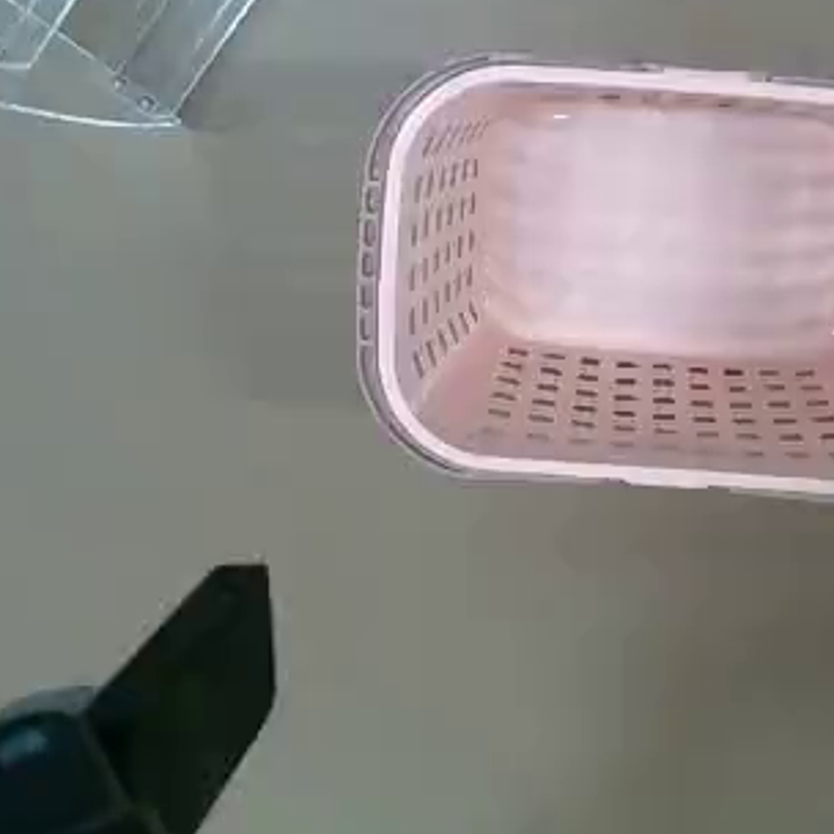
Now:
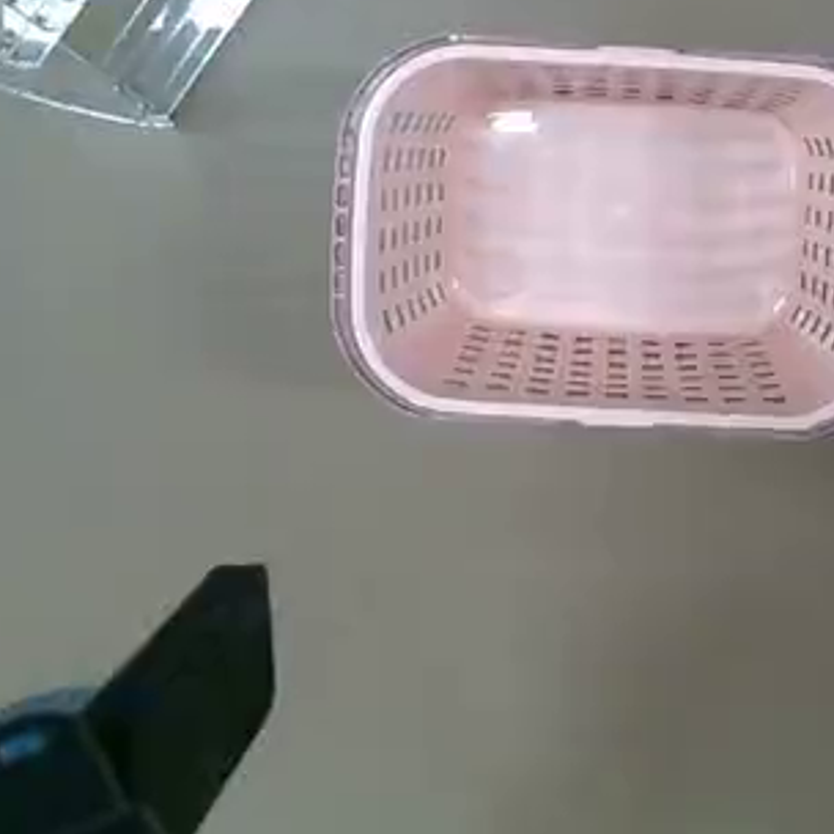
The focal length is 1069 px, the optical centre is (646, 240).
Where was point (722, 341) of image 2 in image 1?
[776, 369]
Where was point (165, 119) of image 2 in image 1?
[173, 117]
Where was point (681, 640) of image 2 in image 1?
[722, 675]
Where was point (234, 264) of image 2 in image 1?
[249, 274]
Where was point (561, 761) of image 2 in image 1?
[592, 793]
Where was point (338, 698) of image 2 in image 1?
[361, 725]
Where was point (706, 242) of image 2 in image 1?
[761, 261]
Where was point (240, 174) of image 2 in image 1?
[255, 177]
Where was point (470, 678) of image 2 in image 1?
[499, 709]
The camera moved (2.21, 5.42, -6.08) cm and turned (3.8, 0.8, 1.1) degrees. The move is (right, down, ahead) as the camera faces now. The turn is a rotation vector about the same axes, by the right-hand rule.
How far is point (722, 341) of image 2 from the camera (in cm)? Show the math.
In image 1: (776, 369)
Lens distortion: small
Without the rotation = (776, 369) rotated by (-3.8, -0.8, -1.1) degrees = (765, 439)
Parallax in y = 439 − 341 = 98 px
Pixels from centre = 439 − 240 = 199 px
Depth = (focal length × move down − pixels from centre × move ahead) ÷ parallax = (1069 × 5.42 − 199 × (-6.08)) ÷ 98 = (5793.98 − (-1209.92)) ÷ 98 = 7003.9 ÷ 98 = 71.5 cm
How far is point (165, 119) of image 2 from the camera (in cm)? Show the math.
In image 1: (173, 117)
Lens distortion: small
Without the rotation = (173, 117) rotated by (-3.8, -0.8, -1.1) degrees = (156, 197)
Parallax in y = 197 − 119 = 78 px
Pixels from centre = 197 − 240 = -43 px
Depth = (focal length × move down − pixels from centre × move ahead) ÷ parallax = (1069 × 5.42 − (-43) × (-6.08)) ÷ 78 = (5793.98 − 261.44) ÷ 78 = 5532.54 ÷ 78 = 70.9 cm
